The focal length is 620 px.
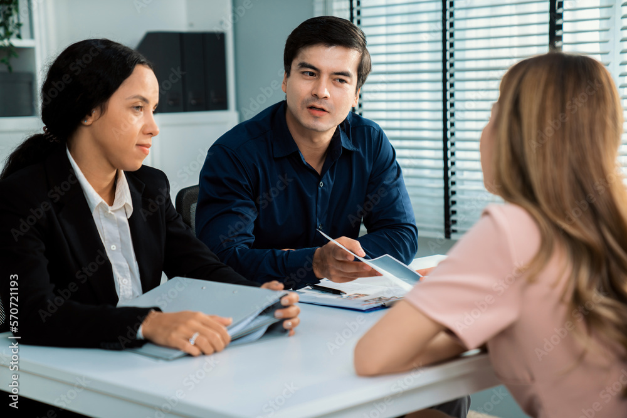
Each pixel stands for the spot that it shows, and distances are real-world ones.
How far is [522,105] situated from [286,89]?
1166 mm

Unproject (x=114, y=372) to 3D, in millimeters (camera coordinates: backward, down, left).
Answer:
(-994, 261, 317)

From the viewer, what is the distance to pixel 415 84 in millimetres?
3152

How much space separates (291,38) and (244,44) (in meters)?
1.76

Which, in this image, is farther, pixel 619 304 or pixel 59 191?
pixel 59 191

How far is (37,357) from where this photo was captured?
1.08 metres

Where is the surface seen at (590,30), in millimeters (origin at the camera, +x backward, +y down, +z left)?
(-2471, -708, -1099)

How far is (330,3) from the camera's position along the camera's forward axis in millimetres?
3357

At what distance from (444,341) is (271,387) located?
0.32m

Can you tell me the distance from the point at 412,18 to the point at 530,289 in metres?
2.46

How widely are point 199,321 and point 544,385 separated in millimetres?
567

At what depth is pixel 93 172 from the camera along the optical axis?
140 cm

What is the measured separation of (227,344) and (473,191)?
6.80 ft

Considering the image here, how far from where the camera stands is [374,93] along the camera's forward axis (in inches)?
130

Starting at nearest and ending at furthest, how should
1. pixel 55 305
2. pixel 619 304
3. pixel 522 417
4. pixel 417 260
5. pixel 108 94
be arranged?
pixel 619 304, pixel 55 305, pixel 108 94, pixel 417 260, pixel 522 417

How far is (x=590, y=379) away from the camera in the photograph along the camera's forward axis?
92 cm

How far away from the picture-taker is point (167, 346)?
1072 mm

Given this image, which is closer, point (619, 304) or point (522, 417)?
point (619, 304)

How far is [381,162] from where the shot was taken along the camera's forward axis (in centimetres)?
209

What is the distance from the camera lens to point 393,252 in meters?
1.91

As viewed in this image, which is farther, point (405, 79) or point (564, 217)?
point (405, 79)

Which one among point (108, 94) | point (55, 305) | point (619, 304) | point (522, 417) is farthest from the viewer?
point (522, 417)

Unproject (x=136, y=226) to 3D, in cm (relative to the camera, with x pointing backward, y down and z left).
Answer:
(-144, 4, 41)
